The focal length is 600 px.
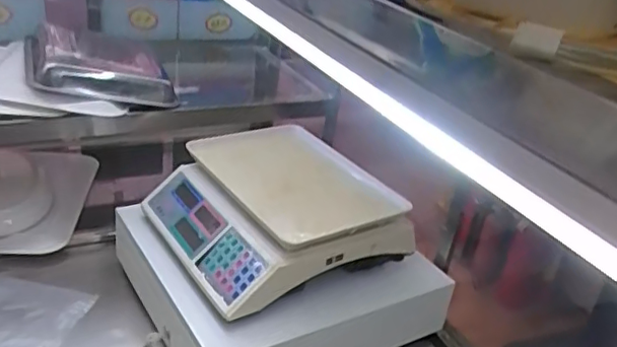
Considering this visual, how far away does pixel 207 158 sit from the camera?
3.177ft

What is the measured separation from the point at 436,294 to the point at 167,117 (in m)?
0.530

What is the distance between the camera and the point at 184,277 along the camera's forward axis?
0.867m

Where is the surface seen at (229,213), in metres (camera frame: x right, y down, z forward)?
(-0.117, 0.060, 0.896)

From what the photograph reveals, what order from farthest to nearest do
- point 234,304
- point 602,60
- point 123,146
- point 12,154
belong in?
point 123,146, point 12,154, point 234,304, point 602,60

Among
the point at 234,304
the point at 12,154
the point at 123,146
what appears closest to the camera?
the point at 234,304

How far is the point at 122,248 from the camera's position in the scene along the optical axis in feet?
3.328

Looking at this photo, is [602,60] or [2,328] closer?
[602,60]

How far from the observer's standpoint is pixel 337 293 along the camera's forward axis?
85.7 cm

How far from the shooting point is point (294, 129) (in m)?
1.011

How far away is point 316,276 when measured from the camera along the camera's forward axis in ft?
2.709

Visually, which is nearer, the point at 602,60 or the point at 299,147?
the point at 602,60

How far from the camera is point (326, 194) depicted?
0.913m

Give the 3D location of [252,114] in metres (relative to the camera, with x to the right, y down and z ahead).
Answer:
(-0.103, -0.108, 1.099)

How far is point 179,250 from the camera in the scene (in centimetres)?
86.0

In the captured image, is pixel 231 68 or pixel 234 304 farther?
pixel 231 68

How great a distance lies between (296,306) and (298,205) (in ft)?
0.509

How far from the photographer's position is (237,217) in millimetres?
885

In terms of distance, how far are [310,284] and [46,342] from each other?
38.9 cm

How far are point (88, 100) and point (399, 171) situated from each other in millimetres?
599

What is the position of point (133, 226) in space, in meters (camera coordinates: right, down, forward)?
(-0.273, 0.083, 0.939)

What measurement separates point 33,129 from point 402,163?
0.656 metres

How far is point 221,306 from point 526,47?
60.0 cm
